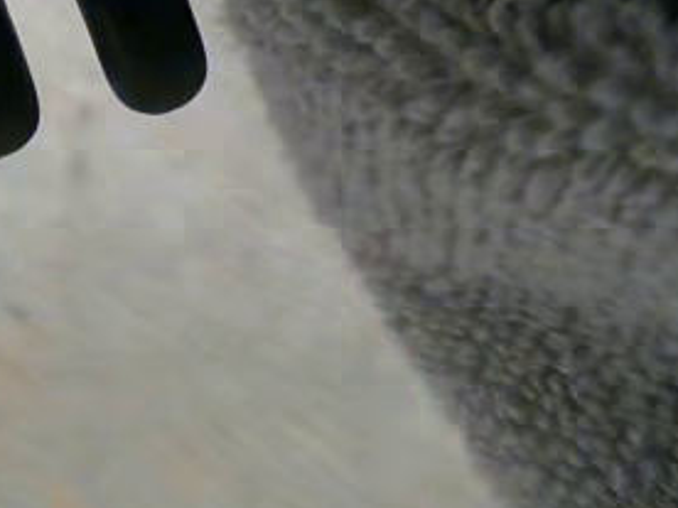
Input: Is the surface at <264, 268> at less than 130 centimetres from the camera? (Y/N)
Output: Y
Input: Estimate, in the real 3D scene, the distance from the surface at <264, 268> to the surface at <163, 165>. [cm]
Output: 10.1 centimetres
Input: Estimate depth: the surface at <332, 371>. [cm]
Output: 58.2 centimetres
Input: Guess how far the surface at <138, 180> is from the lens. [cm]
Output: 63.2 centimetres
Input: Tell me the distance between the surface at <404, 450> and the surface at <79, 371>. [cm]
Output: 20.9 centimetres
Input: Can you tell how far the surface at <148, 354> is from the camera? [cm]
Output: 60.3 centimetres
Input: The surface at <79, 371> is less than 100 centimetres from camera, true? (Y/N)
Output: Y
